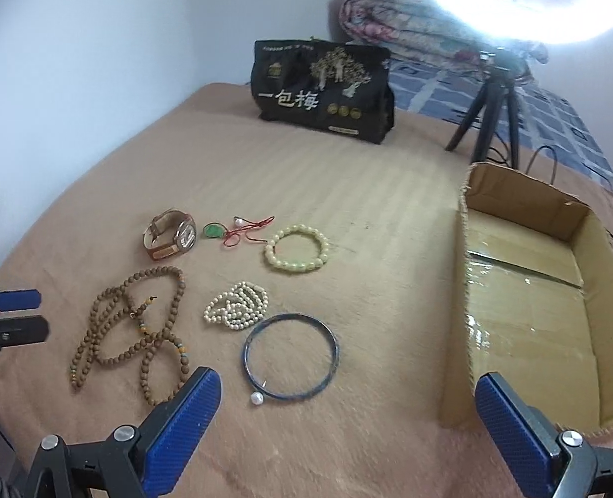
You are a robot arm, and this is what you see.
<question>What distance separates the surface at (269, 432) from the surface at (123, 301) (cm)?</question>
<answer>19.1 cm or so.</answer>
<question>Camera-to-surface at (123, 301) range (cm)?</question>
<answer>That's 26.1 cm.</answer>
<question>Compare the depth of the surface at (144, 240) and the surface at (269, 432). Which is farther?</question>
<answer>The surface at (144, 240).</answer>
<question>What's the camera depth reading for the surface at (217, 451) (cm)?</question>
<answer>About 16.9 cm from the camera.</answer>
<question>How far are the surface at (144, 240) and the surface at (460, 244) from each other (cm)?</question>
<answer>Approximately 30.2 cm.</answer>
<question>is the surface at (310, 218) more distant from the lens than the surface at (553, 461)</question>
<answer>yep</answer>
